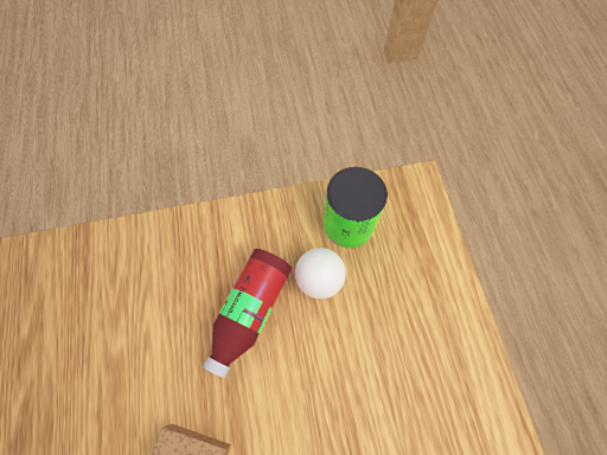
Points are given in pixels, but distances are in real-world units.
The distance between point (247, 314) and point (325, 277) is 0.105 m.
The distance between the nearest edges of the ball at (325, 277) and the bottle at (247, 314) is 0.006 m.
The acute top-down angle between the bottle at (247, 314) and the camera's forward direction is 27°.
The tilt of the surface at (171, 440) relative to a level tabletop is 0°.
